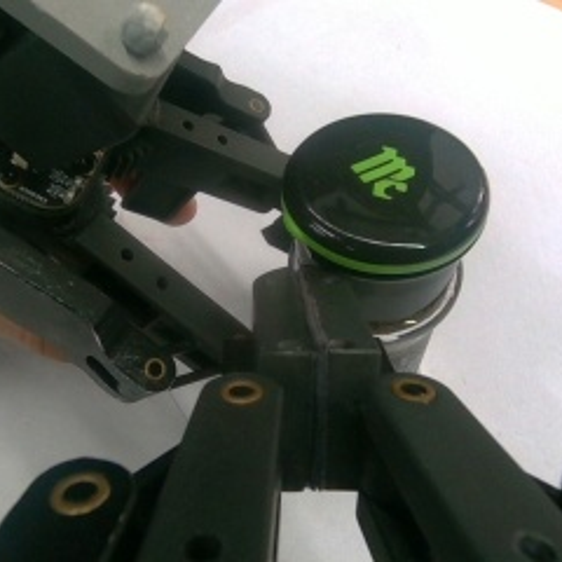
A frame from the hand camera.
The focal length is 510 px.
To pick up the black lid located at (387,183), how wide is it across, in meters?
0.040
